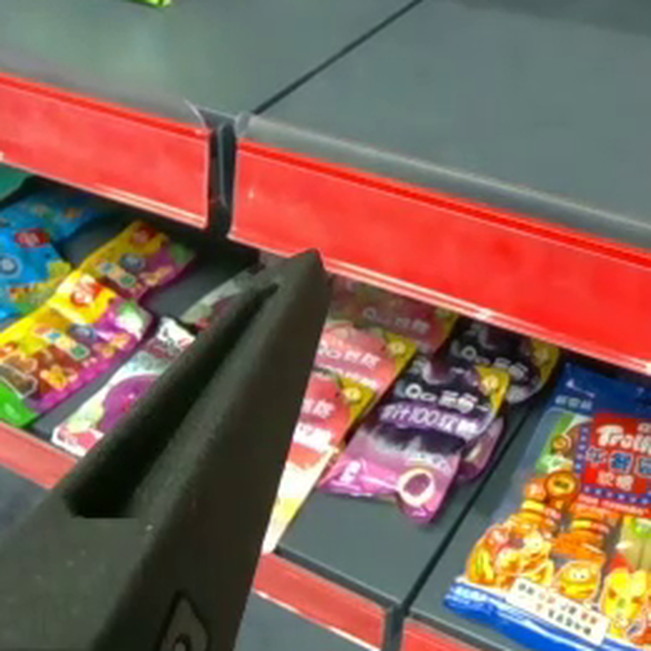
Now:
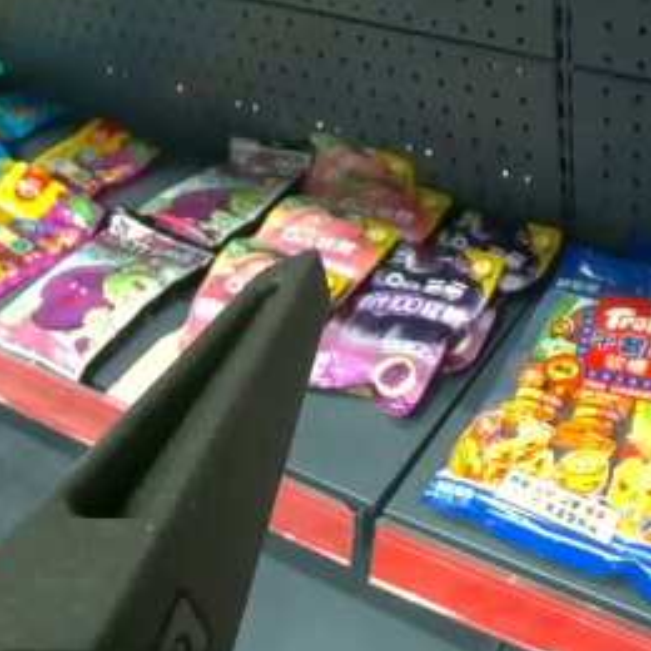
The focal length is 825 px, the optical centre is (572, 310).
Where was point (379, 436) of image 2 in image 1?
[404, 540]
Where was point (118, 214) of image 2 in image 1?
[165, 322]
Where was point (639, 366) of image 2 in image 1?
[626, 482]
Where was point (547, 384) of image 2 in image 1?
[547, 498]
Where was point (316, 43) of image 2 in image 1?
hidden
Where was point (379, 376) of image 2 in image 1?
[403, 487]
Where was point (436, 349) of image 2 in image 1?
[452, 460]
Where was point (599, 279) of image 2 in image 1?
[592, 395]
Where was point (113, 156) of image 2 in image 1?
[154, 258]
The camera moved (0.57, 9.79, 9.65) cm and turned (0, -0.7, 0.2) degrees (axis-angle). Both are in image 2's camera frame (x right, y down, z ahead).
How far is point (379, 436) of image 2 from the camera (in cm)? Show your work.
Same point in image 1: (404, 540)
Lens distortion: small
Corrected for the turn = (404, 540) rotated by (0, 0.7, -0.2) degrees = (415, 540)
Shift in y = 540 - 436 = 104 px
Pixels from centre = 540 - 310 = 230 px
Depth = (focal length * move down - pixels from centre * move ahead) / shift = (825 * 9.79 - 230 * 9.65) / 104 = (8076.75 - 2219.5) / 104 = 5857.25 / 104 = 56.3 cm
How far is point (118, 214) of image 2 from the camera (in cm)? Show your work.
Same point in image 1: (165, 322)
Lens distortion: small
Corrected for the turn = (165, 322) rotated by (0, 0.7, -0.2) degrees = (178, 323)
Shift in y = 323 - 214 = 109 px
Pixels from centre = 323 - 310 = 13 px
Depth = (focal length * move down - pixels from centre * move ahead) / shift = (825 * 9.79 - 13 * 9.65) / 109 = (8076.75 - 125.45) / 109 = 7951.3 / 109 = 72.9 cm
